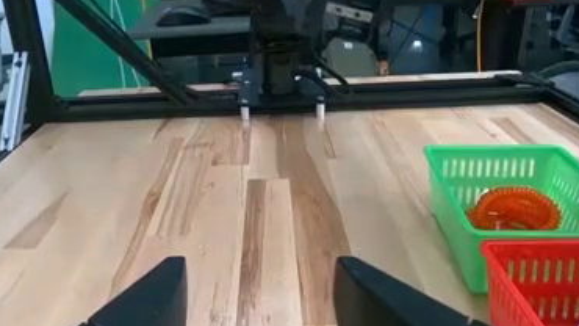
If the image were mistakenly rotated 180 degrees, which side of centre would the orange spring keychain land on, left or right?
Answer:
Left.
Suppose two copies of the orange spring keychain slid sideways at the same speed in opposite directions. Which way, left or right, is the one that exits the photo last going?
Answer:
Left.
